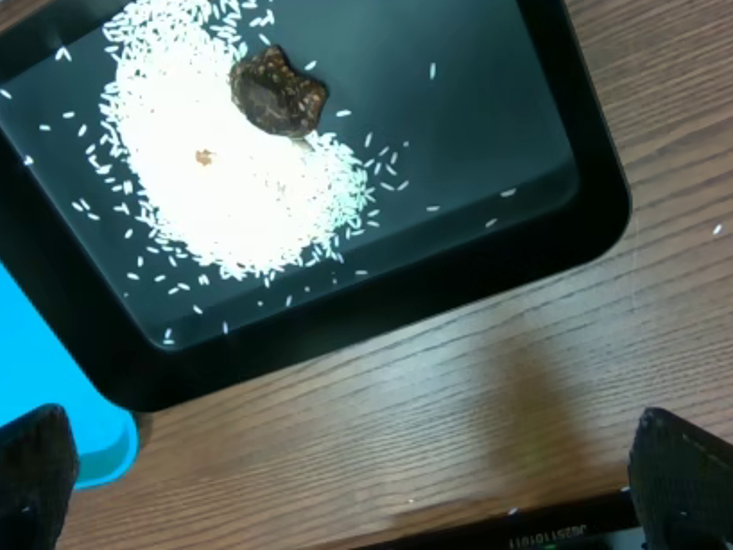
the black tray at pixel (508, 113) distance from fingertips: 199 millimetres
